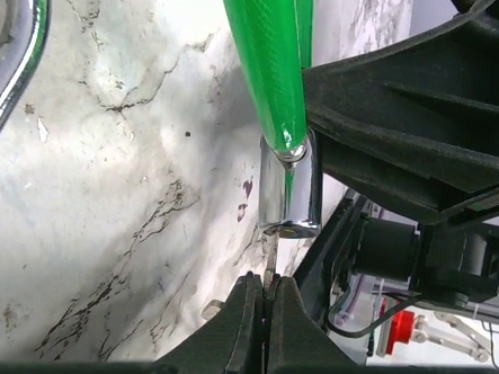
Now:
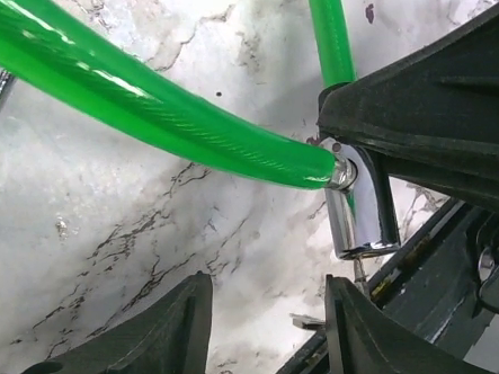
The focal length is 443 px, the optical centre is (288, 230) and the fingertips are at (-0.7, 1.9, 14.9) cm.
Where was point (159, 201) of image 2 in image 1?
[118, 263]
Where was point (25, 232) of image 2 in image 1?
out of view
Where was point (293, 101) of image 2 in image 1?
[241, 144]
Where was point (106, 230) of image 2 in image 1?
[61, 308]
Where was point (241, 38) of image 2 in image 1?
[213, 73]
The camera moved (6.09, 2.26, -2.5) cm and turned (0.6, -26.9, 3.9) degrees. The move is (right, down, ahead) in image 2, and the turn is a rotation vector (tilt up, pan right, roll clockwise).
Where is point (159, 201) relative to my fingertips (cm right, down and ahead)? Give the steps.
In image 1: (118, 263)
Lens distortion: small
Without the rotation = (118, 263) rotated by (-0.6, 26.9, -3.9) degrees = (336, 269)
Disparity in x = 336 - 159 = 177 px
Pixels from centre = 336 - 288 = 48 px
Depth = (focal length * move right - pixels from centre * move ahead) / disparity = (443 * 6.09 - 48 * (-2.5)) / 177 = (2697.87 - (-120)) / 177 = 2817.87 / 177 = 15.9 cm
Right of the camera = (x - centre x) * depth / focal length = (159 - 288) * 15.9 / 443 = -4.6 cm
Down from the camera = (y - centre y) * depth / focal length = (201 - 230) * 15.9 / 443 = -1.0 cm
From the fingertips = (right, down, depth) - fingertips = (-4.6, -1.0, 15.9) - (-0.7, 1.9, 14.9) = (-3.9, -2.9, 1.0) cm
Is that point where the fingertips would close? no
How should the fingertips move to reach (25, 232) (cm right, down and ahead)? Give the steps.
In image 1: out of view, so can't triangulate
Depth ~ 12.9 cm
Right of the camera = (x - centre x) * depth / focal length = (25 - 288) * 12.9 / 443 = -7.7 cm
Down from the camera = (y - centre y) * depth / focal length = (232 - 230) * 12.9 / 443 = 0.1 cm
From the fingertips = (right, down, depth) - fingertips = (-7.7, 0.1, 12.9) - (-0.7, 1.9, 14.9) = (-7.0, -1.8, -2.0) cm
Is that point where the fingertips would close? no
